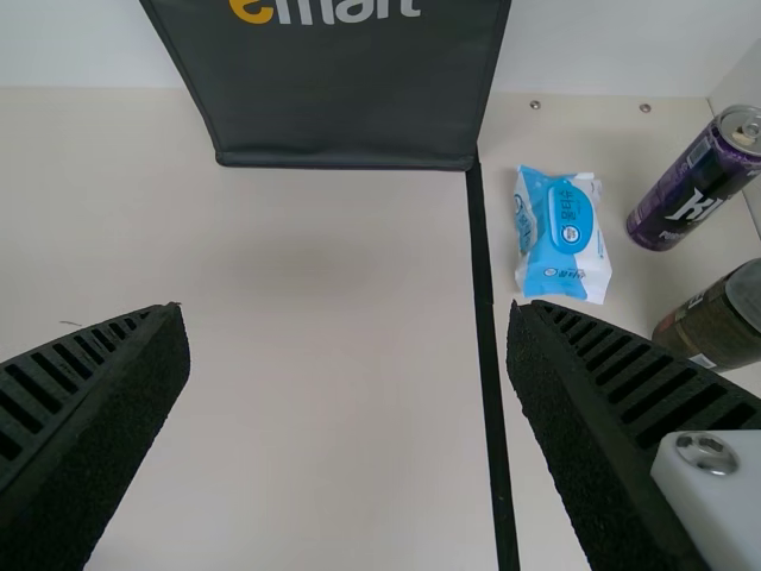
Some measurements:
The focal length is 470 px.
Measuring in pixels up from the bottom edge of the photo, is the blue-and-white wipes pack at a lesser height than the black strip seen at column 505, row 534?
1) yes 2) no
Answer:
2)
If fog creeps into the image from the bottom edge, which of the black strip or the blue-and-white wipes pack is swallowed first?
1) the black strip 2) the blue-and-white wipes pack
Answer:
1)
